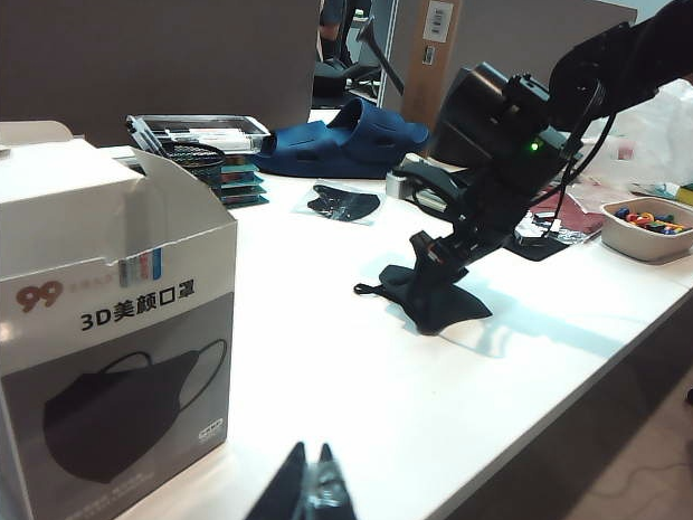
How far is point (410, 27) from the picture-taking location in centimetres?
102.3

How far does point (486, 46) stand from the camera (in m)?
1.145

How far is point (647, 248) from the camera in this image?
69.5 centimetres

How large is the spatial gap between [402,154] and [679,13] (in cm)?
53.4

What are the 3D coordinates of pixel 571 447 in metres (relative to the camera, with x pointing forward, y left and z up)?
(1.188, -0.530, -0.442)

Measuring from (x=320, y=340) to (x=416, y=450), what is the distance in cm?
13.7

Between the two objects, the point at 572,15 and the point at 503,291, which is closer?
the point at 503,291

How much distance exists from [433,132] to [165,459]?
0.835 metres

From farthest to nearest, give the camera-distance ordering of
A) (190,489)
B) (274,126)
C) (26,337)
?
(274,126), (190,489), (26,337)

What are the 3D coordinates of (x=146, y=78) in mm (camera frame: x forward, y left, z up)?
(756, 292, 266)

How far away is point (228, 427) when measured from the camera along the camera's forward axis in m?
0.360

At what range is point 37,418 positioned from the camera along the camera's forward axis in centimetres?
23.3

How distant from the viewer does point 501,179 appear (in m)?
0.442

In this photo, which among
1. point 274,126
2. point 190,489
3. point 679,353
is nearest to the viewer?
point 190,489

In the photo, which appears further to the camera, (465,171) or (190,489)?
(465,171)

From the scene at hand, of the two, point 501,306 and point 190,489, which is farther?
point 501,306

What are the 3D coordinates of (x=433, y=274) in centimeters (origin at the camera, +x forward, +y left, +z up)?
(49.1, -8.4, -1.4)

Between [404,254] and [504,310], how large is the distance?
0.477 ft

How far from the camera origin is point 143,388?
0.271 metres

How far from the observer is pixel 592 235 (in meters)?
0.757

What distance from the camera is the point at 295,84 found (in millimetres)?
928

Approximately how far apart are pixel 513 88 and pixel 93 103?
0.585 m

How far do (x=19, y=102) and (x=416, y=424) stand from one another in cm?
64.1
